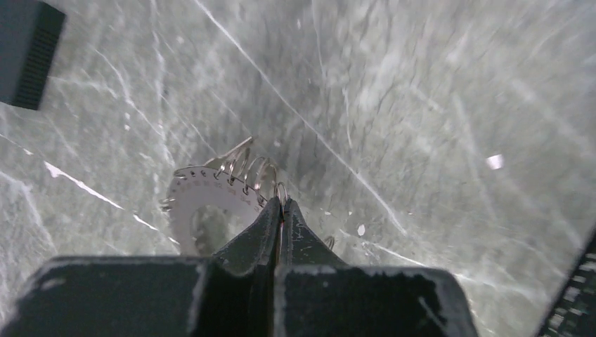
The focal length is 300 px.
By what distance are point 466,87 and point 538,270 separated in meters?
0.137

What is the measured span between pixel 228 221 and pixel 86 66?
20.7cm

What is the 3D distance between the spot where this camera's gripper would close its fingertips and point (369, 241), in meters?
0.107

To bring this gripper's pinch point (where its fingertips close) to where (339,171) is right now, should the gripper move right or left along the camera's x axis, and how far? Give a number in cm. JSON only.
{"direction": "right", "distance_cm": 3.9}

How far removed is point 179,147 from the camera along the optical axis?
0.265 meters

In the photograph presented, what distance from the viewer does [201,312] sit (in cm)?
3.2

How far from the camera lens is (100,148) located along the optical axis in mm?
283

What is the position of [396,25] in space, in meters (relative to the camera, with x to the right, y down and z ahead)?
(0.076, -0.111, 0.230)

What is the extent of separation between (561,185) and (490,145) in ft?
0.171

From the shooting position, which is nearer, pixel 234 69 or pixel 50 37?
pixel 234 69

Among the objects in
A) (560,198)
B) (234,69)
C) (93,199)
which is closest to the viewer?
(560,198)

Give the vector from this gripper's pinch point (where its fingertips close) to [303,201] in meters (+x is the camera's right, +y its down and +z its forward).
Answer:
(0.011, 0.007, 0.092)

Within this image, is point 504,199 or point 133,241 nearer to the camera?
point 504,199

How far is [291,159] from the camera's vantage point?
0.801 ft

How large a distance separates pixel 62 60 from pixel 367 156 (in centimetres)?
30.8

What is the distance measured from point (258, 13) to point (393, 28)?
111 mm

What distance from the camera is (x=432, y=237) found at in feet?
0.723

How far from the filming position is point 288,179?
244 millimetres

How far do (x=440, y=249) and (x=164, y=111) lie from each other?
0.833ft

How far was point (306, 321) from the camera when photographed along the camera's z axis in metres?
0.030

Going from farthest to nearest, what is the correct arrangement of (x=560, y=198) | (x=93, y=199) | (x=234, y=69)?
(x=93, y=199) → (x=234, y=69) → (x=560, y=198)

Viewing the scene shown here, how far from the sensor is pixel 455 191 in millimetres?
218

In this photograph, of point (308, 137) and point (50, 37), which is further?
point (50, 37)

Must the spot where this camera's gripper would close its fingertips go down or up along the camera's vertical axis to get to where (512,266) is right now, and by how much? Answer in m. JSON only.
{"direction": "down", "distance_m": 0.050}

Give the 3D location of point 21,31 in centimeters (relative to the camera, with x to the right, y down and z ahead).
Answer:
(-25.3, -12.8, 27.6)

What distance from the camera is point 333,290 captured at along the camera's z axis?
32 mm

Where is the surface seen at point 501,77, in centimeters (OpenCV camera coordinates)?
(14.6, -6.6, 21.4)
